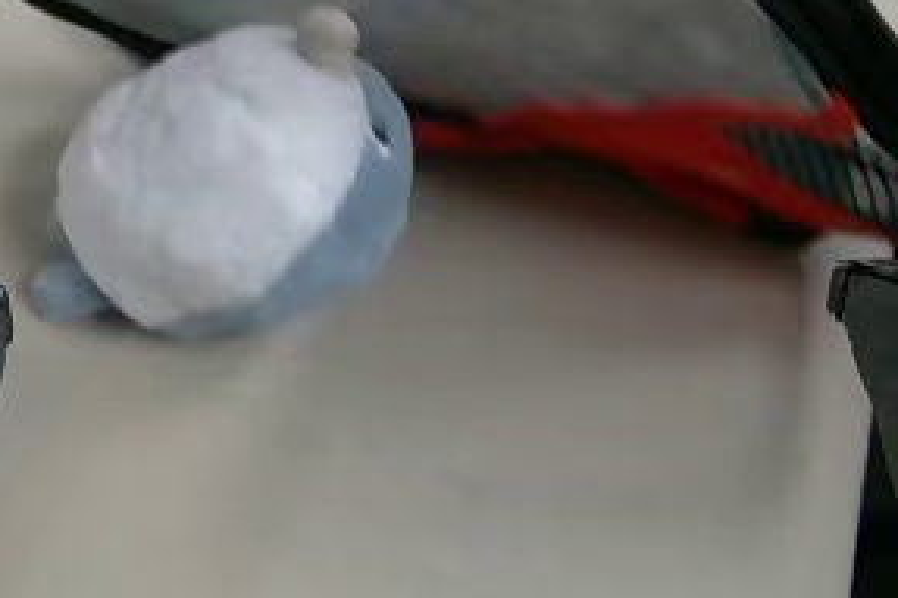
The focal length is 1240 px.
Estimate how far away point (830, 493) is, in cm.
28.1
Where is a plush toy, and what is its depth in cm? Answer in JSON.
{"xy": [239, 173], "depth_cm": 23.4}
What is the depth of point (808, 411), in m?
0.296
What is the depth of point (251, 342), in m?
0.272
